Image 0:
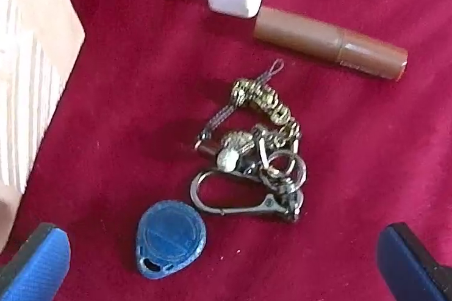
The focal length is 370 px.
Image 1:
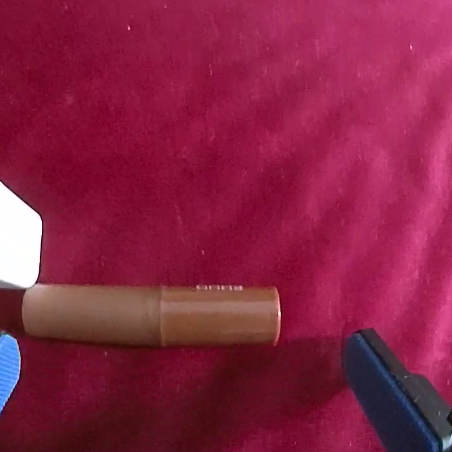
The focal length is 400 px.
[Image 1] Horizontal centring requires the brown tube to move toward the right.
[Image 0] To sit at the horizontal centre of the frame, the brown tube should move left.
